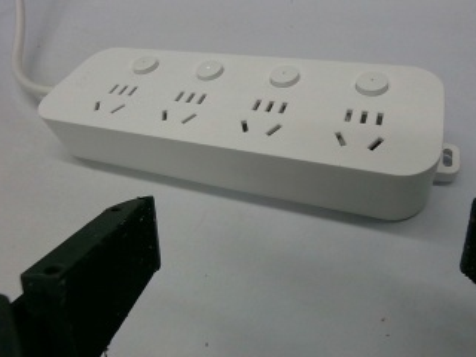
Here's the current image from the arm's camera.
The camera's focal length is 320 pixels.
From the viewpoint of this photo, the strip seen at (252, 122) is 14.6 cm away.
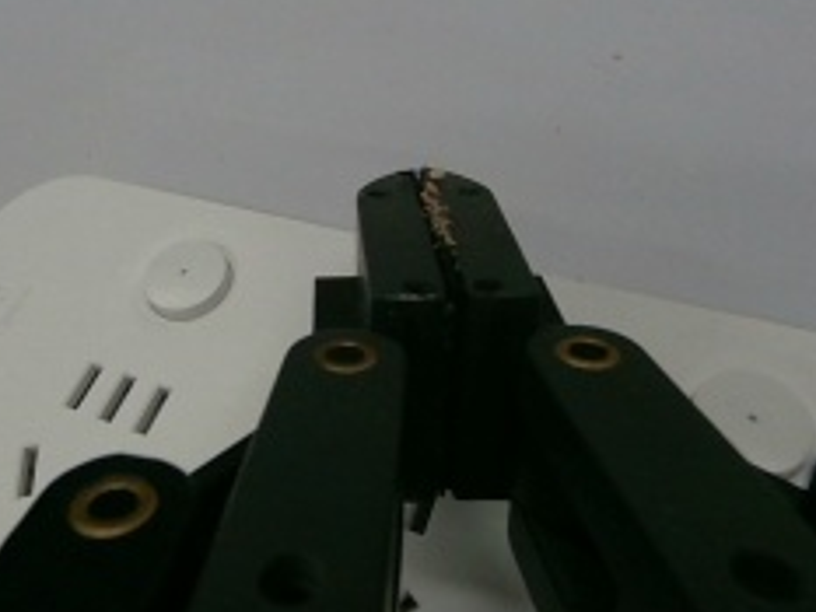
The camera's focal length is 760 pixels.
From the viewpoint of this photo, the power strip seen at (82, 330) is 12.6 cm away.
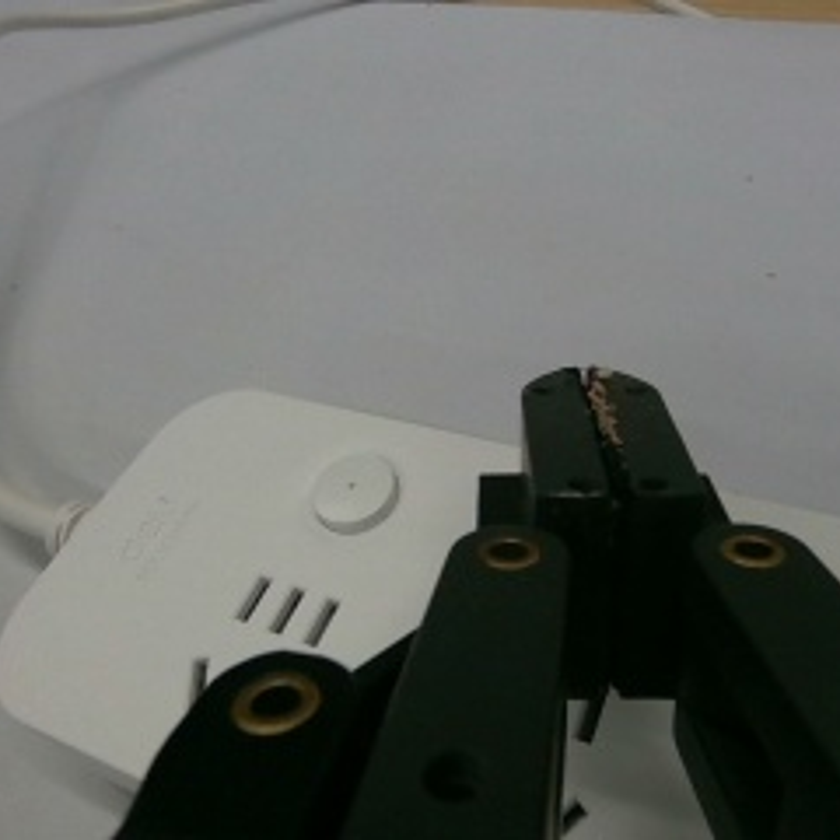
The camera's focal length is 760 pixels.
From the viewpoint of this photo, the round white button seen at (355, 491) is 13.0 cm away.
